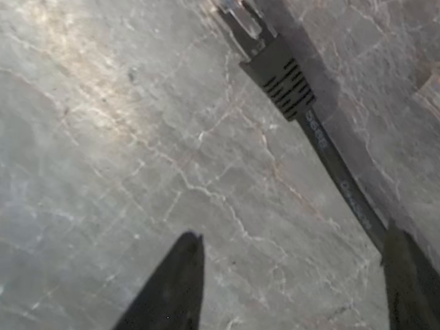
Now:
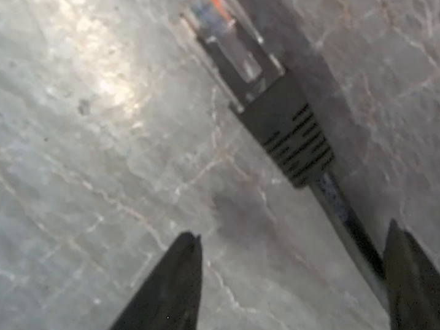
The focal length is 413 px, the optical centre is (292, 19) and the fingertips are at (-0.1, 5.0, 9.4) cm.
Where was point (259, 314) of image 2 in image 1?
[264, 241]
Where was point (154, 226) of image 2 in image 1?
[183, 168]
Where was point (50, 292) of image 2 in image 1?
[100, 230]
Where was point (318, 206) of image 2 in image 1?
[306, 141]
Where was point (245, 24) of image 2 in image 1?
[249, 3]
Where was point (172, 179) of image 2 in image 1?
[196, 128]
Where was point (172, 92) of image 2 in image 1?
[197, 59]
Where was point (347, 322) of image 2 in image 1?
[332, 246]
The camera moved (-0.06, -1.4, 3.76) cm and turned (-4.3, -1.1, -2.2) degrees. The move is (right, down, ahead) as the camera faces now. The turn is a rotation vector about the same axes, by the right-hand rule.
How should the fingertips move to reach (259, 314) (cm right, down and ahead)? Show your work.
Same point in image 1: (264, 241)
Lens distortion: small
With the camera's turn undone = (264, 241) rotated by (4.3, 1.1, 2.2) degrees = (265, 201)
Parallax in y = 201 - 314 = -113 px
Pixels from centre = 201 - 19 = 182 px
Depth = (focal length * move down - pixels from centre * move ahead) / parallax = (413 * (-1.4) - 182 * 3.76) / (-113) = (-578.2 - 684.32) / (-113) = -1262.52 / (-113) = 11.2 cm
Right of the camera: about -0.9 cm
Down from the camera: about 7.5 cm
Offset = (right, down, depth) - fingertips = (-0.9, 7.5, 11.2) - (-0.1, 5.0, 9.4) = (-0.8, 2.5, 1.8) cm
Is that point where the fingertips would close? no
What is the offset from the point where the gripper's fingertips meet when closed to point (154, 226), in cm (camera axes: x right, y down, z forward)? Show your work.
Same point in image 1: (183, 168)
Lens distortion: small
With the camera's turn undone = (183, 168) rotated by (4.3, 1.1, 2.2) degrees = (189, 129)
Parallax in y = 129 - 226 = -97 px
Pixels from centre = 129 - 19 = 110 px
Depth = (focal length * move down - pixels from centre * move ahead) / parallax = (413 * (-1.4) - 110 * 3.76) / (-97) = (-578.2 - 413.6) / (-97) = -991.8 / (-97) = 10.2 cm
Right of the camera: about -3.4 cm
Down from the camera: about 4.8 cm
Offset = (right, down, depth) - fingertips = (-3.4, 4.8, 10.2) - (-0.1, 5.0, 9.4) = (-3.3, -0.2, 0.8) cm
Is that point where the fingertips would close? maybe
